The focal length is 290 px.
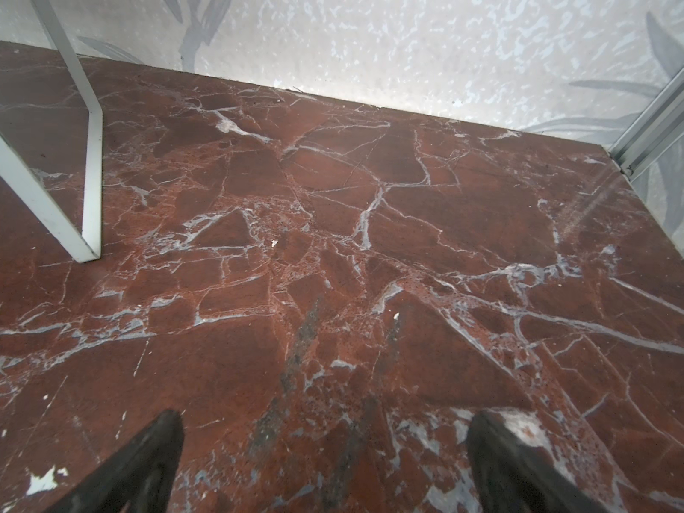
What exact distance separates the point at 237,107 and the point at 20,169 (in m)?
0.233

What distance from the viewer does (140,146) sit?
26.6 centimetres

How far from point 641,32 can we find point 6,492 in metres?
0.593

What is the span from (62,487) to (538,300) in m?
0.294

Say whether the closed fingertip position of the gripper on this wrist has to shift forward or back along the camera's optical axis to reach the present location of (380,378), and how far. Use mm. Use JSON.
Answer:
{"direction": "forward", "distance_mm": 76}

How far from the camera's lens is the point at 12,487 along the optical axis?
0.382 ft

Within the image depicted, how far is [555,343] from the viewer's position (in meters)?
0.202

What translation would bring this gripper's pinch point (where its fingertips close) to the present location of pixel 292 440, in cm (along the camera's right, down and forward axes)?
(-1.7, 3.6, 5.1)

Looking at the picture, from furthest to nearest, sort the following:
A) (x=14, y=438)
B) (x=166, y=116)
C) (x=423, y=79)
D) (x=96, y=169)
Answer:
(x=423, y=79) → (x=166, y=116) → (x=96, y=169) → (x=14, y=438)

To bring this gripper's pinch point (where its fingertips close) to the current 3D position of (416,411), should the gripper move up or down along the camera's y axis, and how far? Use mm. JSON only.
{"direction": "down", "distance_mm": 29}

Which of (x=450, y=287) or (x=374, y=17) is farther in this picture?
(x=374, y=17)

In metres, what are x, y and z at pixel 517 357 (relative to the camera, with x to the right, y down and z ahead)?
(0.110, 0.060, 0.191)

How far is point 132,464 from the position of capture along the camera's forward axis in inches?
2.64

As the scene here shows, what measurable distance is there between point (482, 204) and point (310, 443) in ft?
0.788

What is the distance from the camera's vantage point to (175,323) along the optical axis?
171 millimetres

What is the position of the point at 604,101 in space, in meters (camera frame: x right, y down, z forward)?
(0.315, -0.175, 0.376)

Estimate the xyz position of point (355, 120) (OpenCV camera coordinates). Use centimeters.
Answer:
(1.4, -15.0, 34.4)

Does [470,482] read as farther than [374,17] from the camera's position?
No

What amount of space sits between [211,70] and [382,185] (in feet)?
1.040

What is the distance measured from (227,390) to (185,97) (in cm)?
32.5

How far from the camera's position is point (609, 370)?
19.5 cm

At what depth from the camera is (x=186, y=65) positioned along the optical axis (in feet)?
1.314

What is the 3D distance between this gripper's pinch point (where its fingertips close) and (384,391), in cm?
8.2

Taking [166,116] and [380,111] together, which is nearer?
[166,116]

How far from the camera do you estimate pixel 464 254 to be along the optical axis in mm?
238

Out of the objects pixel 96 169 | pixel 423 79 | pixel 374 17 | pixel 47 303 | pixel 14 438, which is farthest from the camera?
pixel 423 79

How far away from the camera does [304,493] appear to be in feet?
0.436
